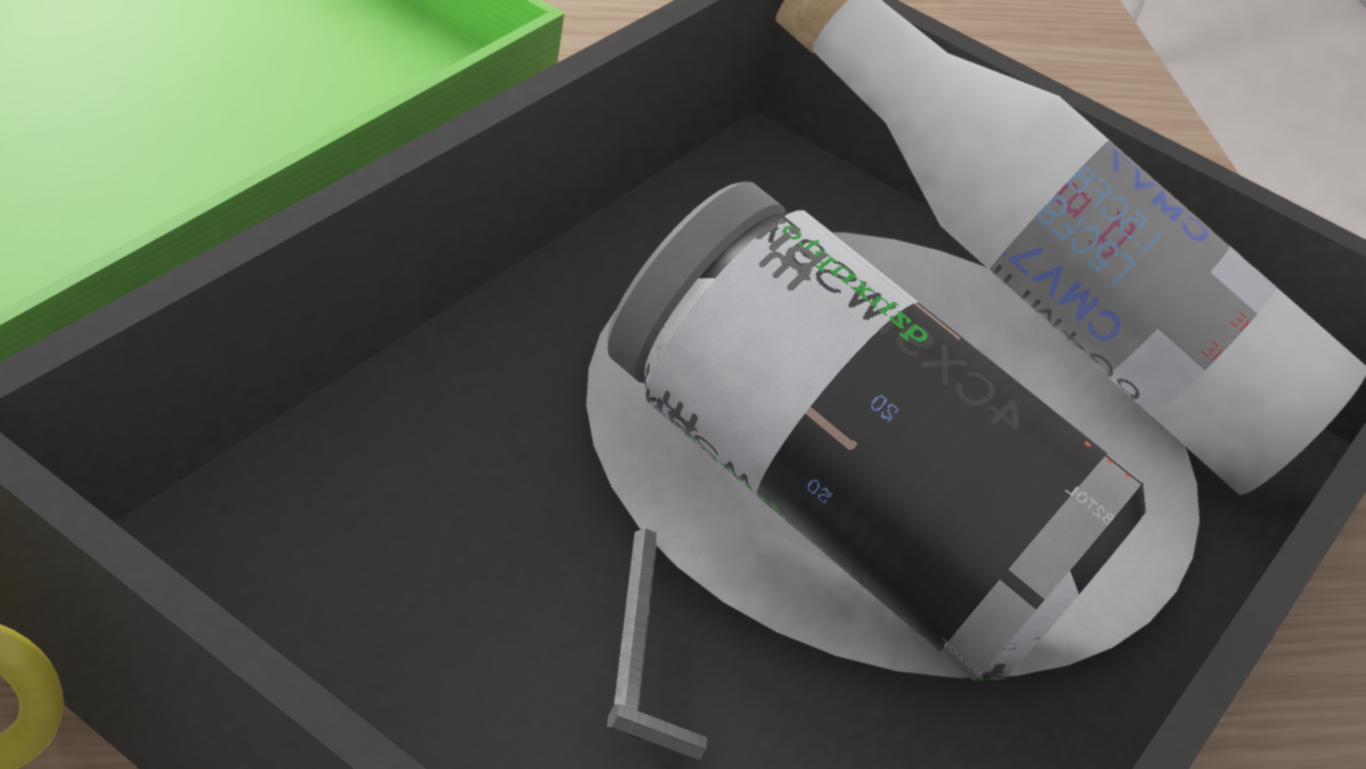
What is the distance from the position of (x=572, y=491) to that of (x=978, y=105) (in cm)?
18.9

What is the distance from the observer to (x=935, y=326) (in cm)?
48.5

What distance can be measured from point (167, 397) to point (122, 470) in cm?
2.5

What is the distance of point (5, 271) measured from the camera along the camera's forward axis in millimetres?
578

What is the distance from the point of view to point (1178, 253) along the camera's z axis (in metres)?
0.564

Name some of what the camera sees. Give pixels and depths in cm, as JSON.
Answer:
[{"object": "jar", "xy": [872, 427], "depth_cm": 46.4}]

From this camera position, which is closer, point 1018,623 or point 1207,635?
point 1018,623

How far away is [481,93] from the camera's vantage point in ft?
2.225

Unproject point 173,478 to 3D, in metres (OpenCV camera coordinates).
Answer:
(-0.155, 0.029, 0.520)

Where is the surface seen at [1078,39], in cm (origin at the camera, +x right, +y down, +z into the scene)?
(19.3, -16.8, 83.3)

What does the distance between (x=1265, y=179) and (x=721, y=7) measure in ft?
5.287

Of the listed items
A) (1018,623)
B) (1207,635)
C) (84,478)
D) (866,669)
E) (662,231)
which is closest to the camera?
(1018,623)

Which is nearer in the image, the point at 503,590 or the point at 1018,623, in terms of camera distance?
the point at 1018,623

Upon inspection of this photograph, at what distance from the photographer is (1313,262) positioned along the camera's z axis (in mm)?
610

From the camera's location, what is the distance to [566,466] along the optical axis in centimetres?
55.6

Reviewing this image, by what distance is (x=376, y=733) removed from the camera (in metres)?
0.384

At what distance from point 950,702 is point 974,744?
0.051ft

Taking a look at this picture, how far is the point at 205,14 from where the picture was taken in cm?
71.3
